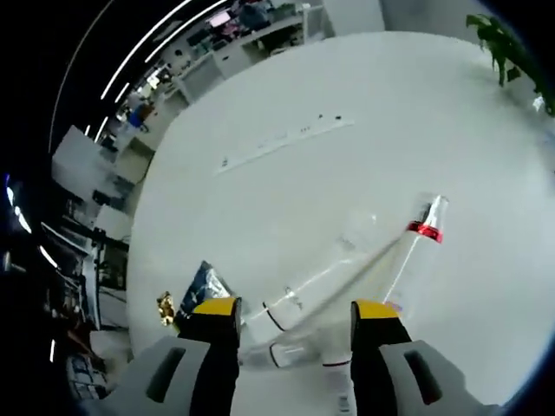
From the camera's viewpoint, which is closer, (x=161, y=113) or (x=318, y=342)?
(x=318, y=342)

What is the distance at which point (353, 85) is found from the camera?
0.293 m

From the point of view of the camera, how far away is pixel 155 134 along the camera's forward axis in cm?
187.4

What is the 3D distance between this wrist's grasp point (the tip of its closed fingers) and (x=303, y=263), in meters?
0.084

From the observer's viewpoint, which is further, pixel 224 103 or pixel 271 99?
pixel 224 103

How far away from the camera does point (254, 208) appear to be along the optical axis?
272mm

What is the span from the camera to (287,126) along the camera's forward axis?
312 mm

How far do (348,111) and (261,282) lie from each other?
0.305 metres

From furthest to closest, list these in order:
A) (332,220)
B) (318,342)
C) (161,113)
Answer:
(161,113)
(332,220)
(318,342)

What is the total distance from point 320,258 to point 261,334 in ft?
0.361

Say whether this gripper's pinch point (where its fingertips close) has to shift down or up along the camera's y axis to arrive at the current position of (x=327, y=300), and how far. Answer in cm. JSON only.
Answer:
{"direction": "down", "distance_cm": 3.7}

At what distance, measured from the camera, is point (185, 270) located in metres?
0.290

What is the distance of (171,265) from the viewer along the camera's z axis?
1.027ft

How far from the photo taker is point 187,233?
1.053ft

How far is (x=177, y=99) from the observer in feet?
5.358

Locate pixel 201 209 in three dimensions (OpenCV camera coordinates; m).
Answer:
(-0.167, -0.013, 0.325)

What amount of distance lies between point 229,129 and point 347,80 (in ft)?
0.985

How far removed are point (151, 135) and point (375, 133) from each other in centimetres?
281.6

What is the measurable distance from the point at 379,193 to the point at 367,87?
24.5 centimetres

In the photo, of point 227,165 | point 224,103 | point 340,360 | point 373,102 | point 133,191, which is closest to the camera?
point 340,360

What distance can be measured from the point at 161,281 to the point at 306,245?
0.332m

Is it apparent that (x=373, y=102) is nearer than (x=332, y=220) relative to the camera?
No

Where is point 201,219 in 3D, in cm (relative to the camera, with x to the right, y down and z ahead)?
(-16.2, 0.6, 31.5)

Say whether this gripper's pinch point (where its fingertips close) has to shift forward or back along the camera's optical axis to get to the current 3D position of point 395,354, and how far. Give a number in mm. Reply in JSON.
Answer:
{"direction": "back", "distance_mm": 80}

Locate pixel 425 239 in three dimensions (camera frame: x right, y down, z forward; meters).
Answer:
(0.123, 0.021, 0.132)

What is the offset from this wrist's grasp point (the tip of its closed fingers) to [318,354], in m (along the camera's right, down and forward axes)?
(0.019, 0.083, 0.016)

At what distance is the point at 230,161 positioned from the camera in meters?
0.341
